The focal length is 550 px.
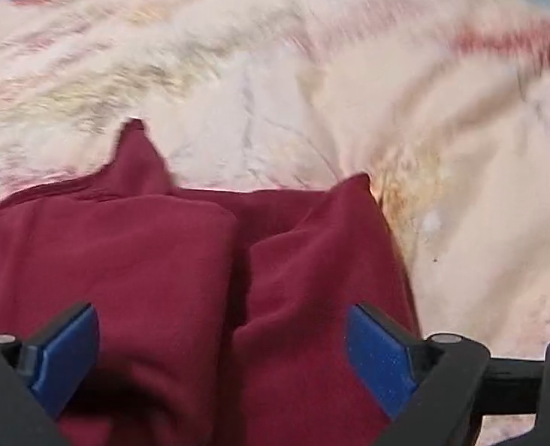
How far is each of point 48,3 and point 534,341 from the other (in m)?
1.633

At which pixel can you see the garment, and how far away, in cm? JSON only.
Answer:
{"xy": [140, 257], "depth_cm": 22.2}

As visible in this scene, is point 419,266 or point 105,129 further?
point 105,129

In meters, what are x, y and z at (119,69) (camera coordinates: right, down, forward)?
(-0.171, -0.170, 0.584)

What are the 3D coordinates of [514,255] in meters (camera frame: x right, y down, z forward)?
(0.093, 0.014, 0.202)

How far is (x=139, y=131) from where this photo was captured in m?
0.317

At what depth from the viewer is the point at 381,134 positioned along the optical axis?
0.304 meters

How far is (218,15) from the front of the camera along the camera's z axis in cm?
60.3

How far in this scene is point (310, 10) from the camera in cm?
51.2

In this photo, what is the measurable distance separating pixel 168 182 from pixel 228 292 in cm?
10.8

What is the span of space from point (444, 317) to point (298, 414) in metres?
0.063

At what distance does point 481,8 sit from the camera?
424 millimetres

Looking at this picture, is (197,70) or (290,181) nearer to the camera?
(290,181)

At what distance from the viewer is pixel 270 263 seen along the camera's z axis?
230 millimetres

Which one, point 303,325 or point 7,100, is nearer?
point 303,325

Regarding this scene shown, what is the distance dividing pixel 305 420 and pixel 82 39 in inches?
30.78

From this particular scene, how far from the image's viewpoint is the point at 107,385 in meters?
0.153

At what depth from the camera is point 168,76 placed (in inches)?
20.04
